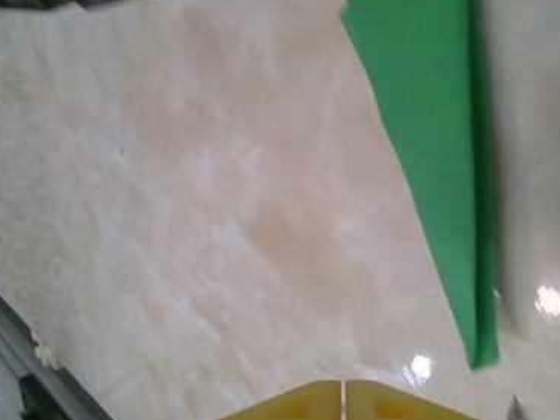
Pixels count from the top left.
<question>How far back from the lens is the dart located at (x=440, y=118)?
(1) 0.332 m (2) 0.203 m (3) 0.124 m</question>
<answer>(3)</answer>
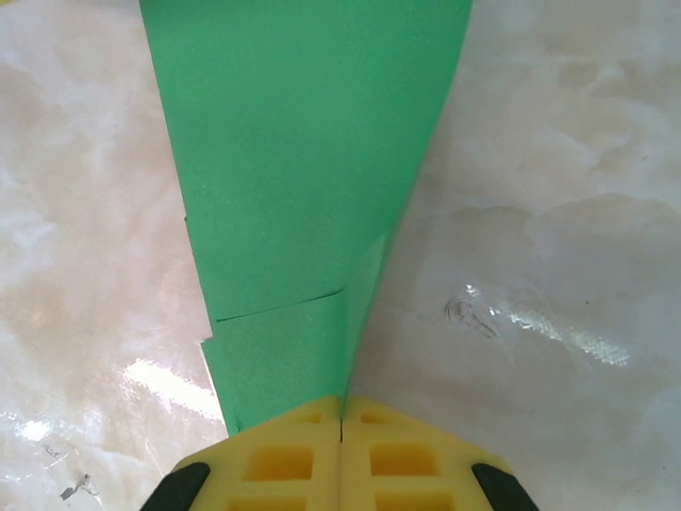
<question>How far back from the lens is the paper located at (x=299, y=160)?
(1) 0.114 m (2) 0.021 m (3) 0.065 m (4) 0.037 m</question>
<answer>(1)</answer>
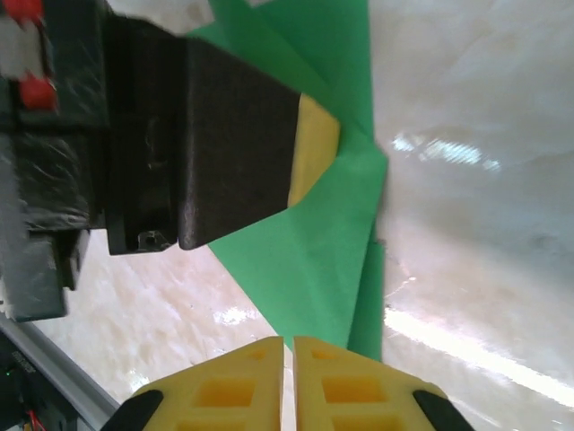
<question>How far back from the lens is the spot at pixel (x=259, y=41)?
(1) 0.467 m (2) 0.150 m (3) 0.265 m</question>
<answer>(2)</answer>
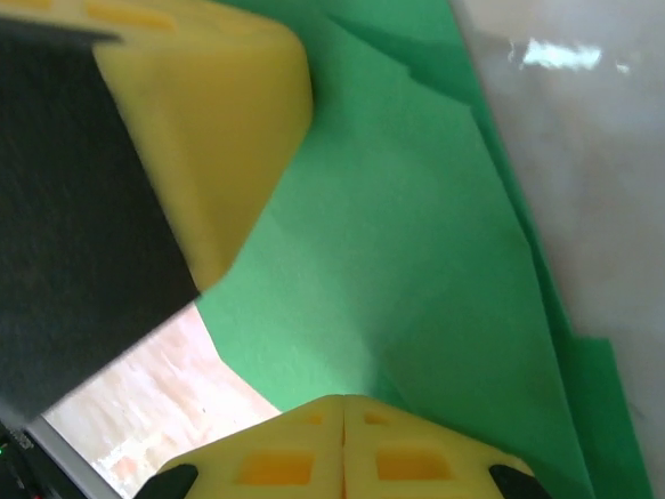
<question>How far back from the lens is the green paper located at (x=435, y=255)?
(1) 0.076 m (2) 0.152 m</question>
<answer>(1)</answer>
